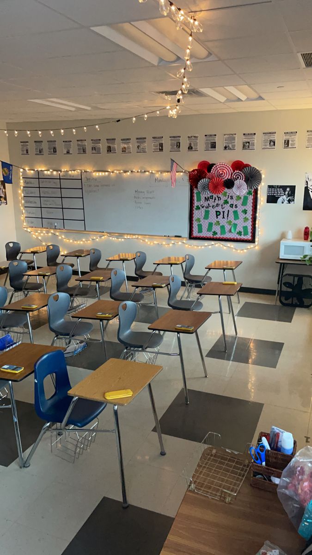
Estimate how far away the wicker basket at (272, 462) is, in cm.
203.3
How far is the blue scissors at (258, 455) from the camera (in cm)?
210.2
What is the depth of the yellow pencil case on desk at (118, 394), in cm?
279.5
